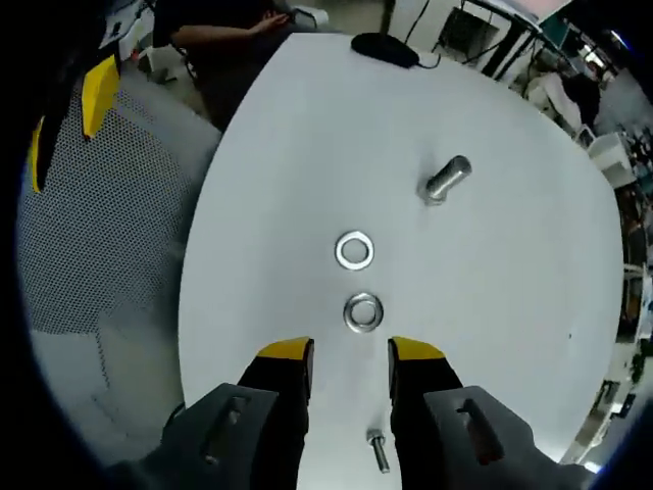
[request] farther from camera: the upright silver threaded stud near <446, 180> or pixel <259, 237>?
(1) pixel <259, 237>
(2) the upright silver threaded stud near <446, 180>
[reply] 1
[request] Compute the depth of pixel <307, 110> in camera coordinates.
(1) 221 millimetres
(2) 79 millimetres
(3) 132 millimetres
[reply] 1
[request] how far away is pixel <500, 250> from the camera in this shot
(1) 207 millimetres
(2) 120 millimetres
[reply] 1
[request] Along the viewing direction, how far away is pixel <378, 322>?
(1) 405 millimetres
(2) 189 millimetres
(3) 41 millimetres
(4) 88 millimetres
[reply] 2
